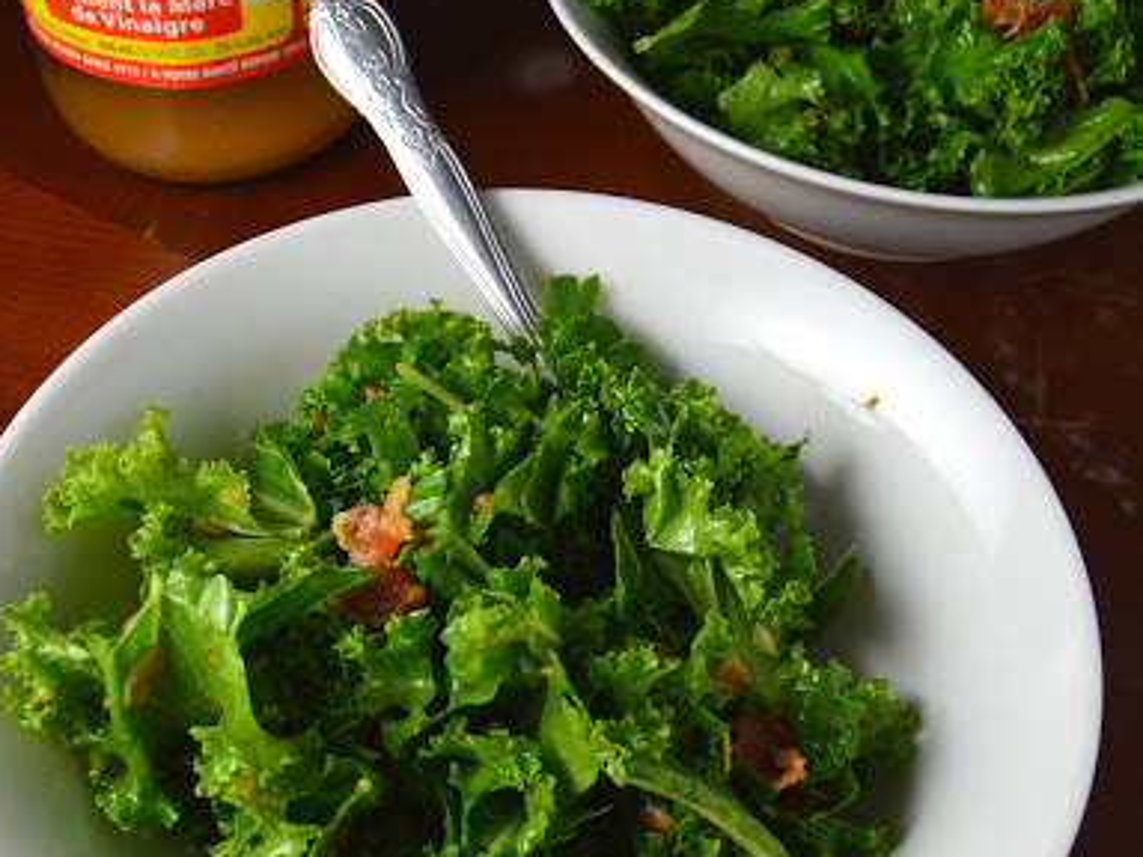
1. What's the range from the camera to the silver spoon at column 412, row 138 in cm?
42.4
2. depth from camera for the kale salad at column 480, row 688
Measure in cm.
34.5
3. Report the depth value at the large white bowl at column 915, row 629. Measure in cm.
38.6
